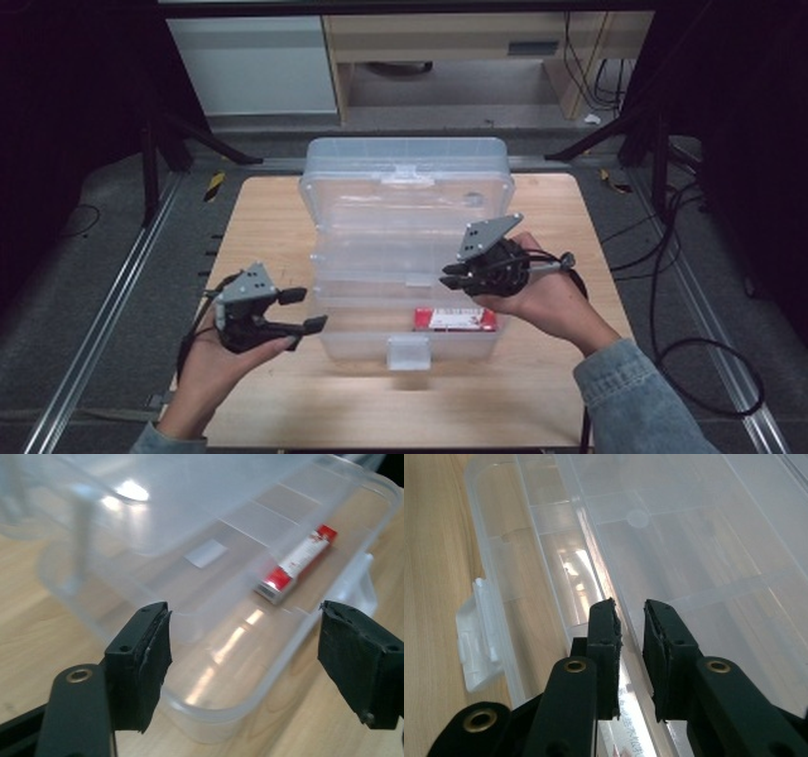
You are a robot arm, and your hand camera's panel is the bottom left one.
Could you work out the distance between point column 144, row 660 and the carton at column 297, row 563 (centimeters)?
They're about 27.3 centimeters apart.
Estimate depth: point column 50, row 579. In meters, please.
Point column 50, row 579 sits about 0.327 meters away.
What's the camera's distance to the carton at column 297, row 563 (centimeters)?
It's roughly 31.1 centimeters from the lens.
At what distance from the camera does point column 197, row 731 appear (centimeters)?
I'd estimate 22.8 centimeters.
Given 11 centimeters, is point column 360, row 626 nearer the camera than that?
Yes
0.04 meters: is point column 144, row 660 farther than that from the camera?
Yes
